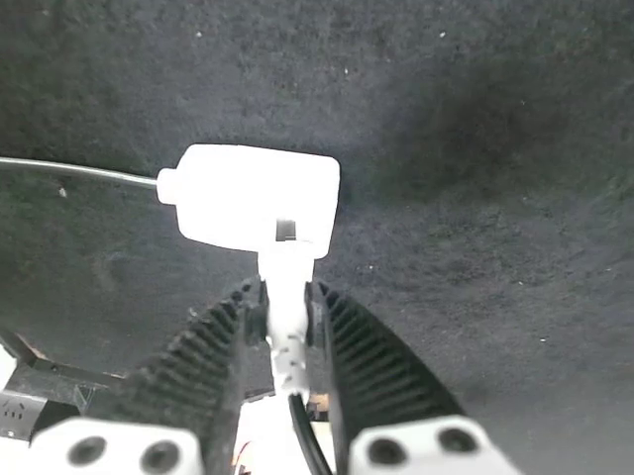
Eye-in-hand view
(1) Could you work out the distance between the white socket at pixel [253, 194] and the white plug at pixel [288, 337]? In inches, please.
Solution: 2in
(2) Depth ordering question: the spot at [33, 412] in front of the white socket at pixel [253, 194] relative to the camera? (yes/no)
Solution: No
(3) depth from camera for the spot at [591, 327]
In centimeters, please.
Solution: 20cm
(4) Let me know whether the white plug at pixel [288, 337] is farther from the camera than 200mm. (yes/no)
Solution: No
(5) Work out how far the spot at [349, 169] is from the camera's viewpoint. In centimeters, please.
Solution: 15cm
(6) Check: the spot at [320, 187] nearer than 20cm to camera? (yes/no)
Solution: Yes
